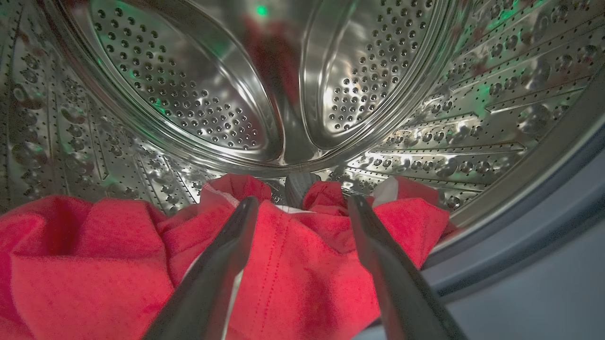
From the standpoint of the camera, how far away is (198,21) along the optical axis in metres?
0.273

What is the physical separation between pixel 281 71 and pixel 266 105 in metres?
0.052

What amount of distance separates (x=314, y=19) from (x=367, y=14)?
66 mm

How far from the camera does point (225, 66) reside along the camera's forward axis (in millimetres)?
315

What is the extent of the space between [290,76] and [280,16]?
0.073m

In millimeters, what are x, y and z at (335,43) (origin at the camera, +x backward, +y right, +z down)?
(-304, 43, -188)

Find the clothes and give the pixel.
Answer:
(292, 264)

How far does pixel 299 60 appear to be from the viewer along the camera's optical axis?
0.310 metres

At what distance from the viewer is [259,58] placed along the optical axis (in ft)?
1.008

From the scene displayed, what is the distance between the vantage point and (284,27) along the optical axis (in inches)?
11.09

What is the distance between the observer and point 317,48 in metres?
0.304

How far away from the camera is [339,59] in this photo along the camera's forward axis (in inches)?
12.50

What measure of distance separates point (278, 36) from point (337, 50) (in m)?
0.082

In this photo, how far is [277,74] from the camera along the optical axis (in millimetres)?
320

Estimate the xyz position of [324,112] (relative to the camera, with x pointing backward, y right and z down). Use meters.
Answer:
(-0.354, 0.033, -0.110)

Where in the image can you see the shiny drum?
(189,94)

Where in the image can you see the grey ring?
[520, 227]
